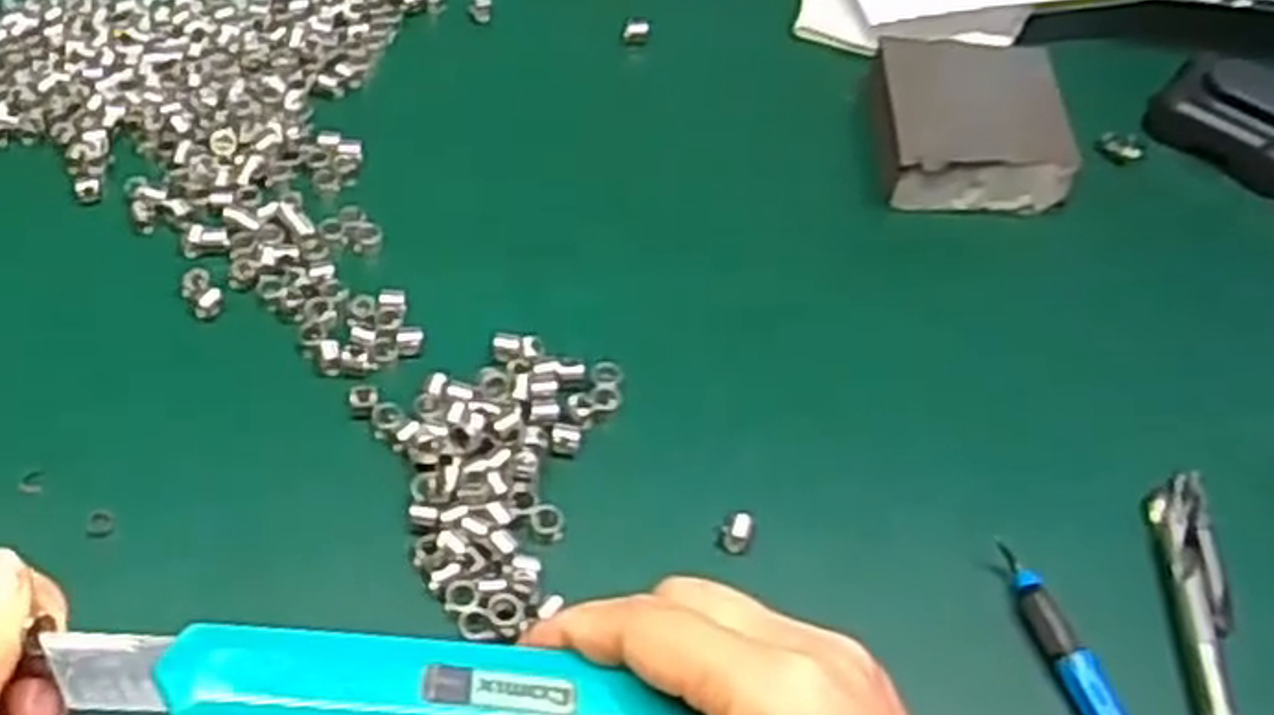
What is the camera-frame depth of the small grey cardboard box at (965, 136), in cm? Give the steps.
Edge pixels: (877, 126), (1071, 126)
Actual span parallel to the image plane: about 7.8 cm
Span in the image = 1071 - 877 = 194 px
Focal length: about 1270 px
Depth = focal length * actual span / span in the image = 1270 * 7.8 / 194 = 51.1 cm
